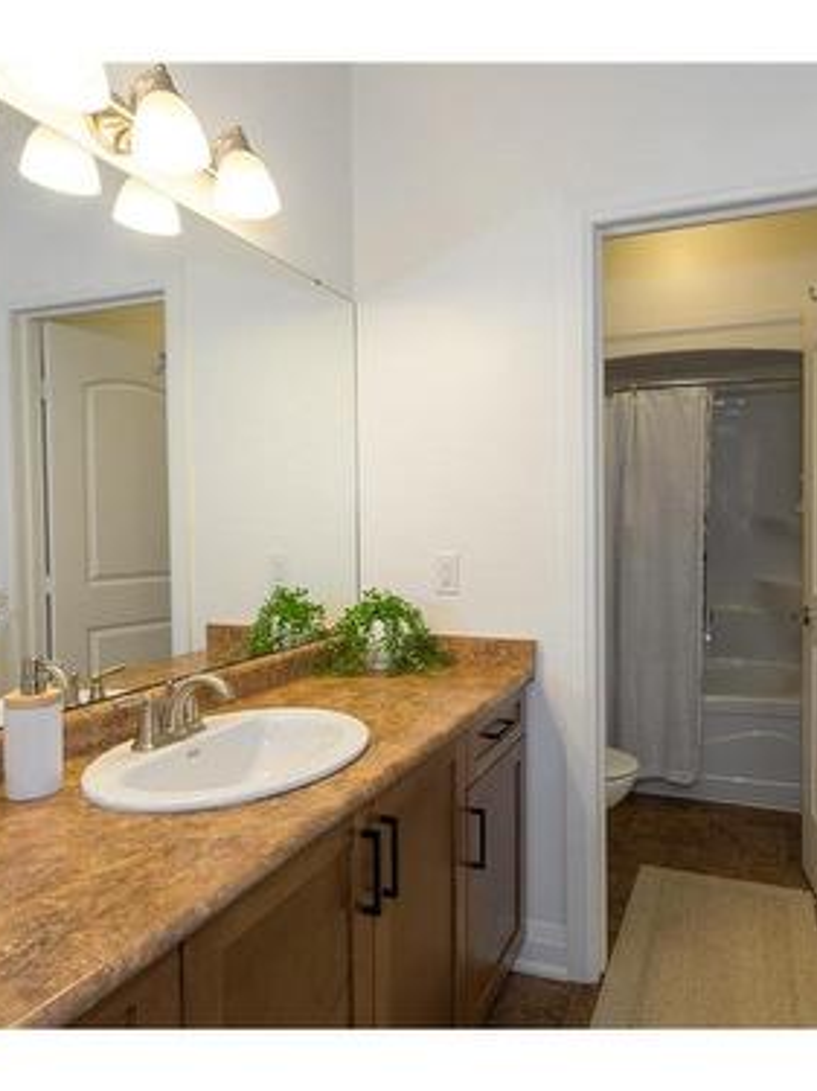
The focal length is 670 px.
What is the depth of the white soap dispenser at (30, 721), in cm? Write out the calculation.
Edge pixels: (35, 657), (32, 801)
True size ≈ 20.9 cm
Size in pixels = √((35 − 32)² + (801 − 657)²) = 144 px
Depth = focal length × true size / size in pixels = 670 × 20.9 / 144 = 97.2 cm
